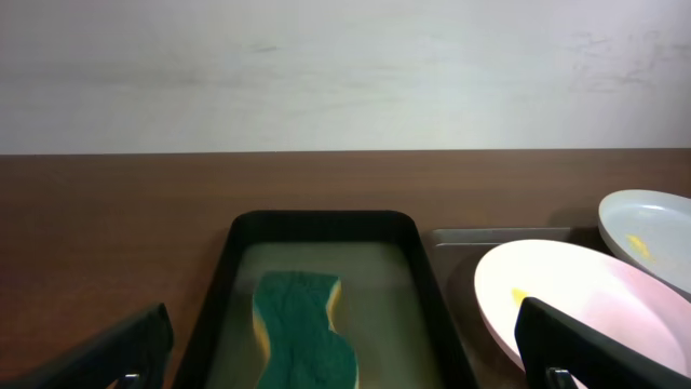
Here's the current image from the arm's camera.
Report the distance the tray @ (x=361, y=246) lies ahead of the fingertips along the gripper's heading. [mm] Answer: About 253 millimetres along the axis.
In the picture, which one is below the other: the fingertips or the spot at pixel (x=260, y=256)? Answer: In the picture, the fingertips are below the spot at pixel (x=260, y=256).
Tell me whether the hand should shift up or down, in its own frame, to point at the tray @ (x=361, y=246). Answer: Shift down.
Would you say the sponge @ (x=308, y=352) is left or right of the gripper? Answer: Left, as far as I can tell.
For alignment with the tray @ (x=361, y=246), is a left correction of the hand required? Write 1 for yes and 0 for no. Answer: 0
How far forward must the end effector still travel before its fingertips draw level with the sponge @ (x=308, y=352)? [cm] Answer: Around 9.8 centimetres to go.
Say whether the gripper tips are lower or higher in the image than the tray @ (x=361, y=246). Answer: In the image, the gripper tips appear lower than the tray @ (x=361, y=246).
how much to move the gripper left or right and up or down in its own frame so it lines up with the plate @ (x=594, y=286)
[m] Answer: Go 0.246 metres right and 0.160 metres down.
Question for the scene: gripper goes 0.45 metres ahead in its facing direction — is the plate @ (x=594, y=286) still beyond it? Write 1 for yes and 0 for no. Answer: 0
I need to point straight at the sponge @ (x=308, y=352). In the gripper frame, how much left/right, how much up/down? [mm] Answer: Go 26 millimetres left and 131 millimetres down.
